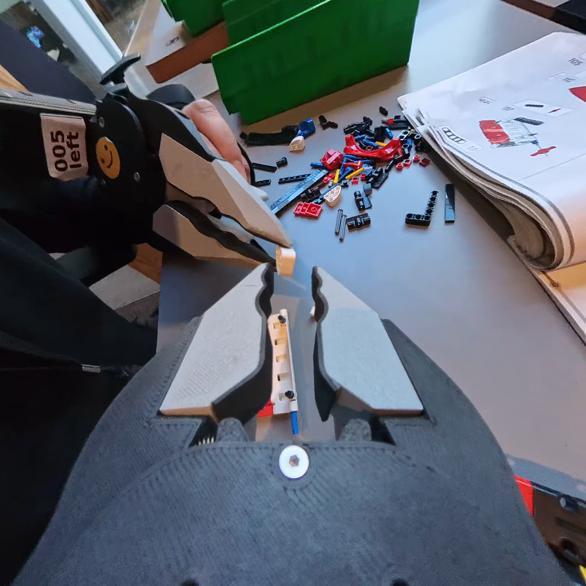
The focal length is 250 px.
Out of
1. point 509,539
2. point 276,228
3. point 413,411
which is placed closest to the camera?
point 509,539

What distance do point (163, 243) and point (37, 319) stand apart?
0.177 meters

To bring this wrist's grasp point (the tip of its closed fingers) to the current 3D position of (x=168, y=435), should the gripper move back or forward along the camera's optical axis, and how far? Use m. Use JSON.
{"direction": "back", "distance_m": 0.095}

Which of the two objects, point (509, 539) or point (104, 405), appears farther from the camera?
point (104, 405)

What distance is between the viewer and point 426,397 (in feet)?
0.219

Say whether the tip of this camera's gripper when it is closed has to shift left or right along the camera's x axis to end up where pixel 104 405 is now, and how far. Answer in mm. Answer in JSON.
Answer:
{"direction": "left", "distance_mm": 198}

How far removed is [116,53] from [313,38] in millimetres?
5038

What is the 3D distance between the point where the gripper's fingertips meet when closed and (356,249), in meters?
0.127

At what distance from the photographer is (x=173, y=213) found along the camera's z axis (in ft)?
0.549

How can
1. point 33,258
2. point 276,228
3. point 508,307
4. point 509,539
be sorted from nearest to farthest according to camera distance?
point 509,539, point 276,228, point 508,307, point 33,258

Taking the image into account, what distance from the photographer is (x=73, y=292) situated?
0.282m

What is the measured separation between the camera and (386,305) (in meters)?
0.221

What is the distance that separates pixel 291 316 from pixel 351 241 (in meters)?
0.102

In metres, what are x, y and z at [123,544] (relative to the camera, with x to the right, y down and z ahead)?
(-0.027, 0.040, 0.040)

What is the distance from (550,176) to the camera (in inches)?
6.99

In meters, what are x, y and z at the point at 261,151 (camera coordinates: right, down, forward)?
(-0.049, -0.223, 0.386)

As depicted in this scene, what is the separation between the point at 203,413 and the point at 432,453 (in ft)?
0.180

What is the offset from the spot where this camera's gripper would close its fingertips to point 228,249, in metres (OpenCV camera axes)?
(-0.041, -0.014, 0.003)

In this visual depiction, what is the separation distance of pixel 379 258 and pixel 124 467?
0.238 m

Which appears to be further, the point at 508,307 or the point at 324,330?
the point at 508,307

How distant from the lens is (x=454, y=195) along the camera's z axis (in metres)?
0.245

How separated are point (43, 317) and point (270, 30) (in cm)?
43.1

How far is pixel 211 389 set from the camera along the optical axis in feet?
0.223

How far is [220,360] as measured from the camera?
0.077 m

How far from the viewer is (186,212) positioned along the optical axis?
0.552 ft

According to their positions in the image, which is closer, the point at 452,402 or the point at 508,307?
the point at 452,402

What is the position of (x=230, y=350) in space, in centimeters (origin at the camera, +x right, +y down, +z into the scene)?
(-2.1, 1.9, 8.1)
